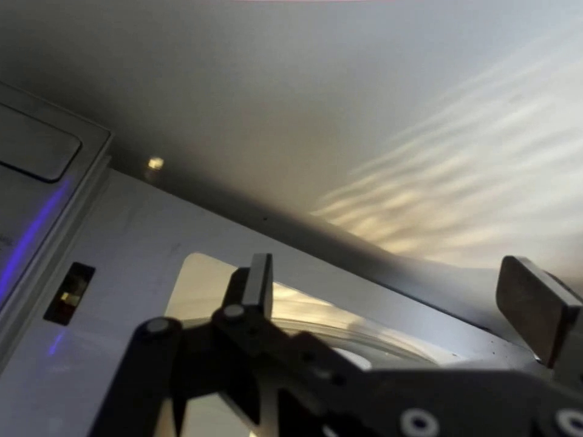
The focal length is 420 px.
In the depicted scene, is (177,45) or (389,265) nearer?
(177,45)

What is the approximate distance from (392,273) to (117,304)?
0.177 m

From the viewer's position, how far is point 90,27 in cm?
17.1

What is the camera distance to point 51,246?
16.7 cm

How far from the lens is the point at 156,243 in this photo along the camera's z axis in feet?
0.691

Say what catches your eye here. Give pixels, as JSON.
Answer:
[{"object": "glass turntable", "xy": [387, 352]}]

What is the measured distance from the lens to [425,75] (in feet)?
0.541

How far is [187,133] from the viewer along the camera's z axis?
21.1 centimetres

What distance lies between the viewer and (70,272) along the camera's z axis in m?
0.183

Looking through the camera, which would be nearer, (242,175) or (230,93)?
(230,93)

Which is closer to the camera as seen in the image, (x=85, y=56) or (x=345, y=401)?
(x=345, y=401)

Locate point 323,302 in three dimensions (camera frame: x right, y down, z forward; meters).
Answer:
(0.019, 0.050, 0.246)

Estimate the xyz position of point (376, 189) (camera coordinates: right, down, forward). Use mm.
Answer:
(46, -16, 222)

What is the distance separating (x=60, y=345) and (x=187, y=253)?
0.229 feet

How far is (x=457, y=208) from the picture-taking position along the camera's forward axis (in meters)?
0.225

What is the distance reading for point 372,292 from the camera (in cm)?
26.6

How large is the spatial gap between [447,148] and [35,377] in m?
0.197

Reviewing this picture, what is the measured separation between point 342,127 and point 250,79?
0.047m
